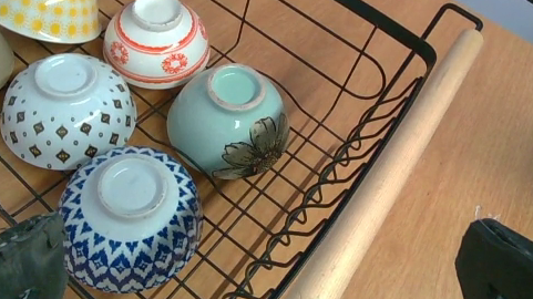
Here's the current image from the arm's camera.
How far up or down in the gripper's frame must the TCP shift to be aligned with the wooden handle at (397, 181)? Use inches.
down: 2.6 in
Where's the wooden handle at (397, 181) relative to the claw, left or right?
right
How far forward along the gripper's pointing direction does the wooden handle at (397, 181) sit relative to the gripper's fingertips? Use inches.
4.2 in
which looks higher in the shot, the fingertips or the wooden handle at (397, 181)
the wooden handle at (397, 181)
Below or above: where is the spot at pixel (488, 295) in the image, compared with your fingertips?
below
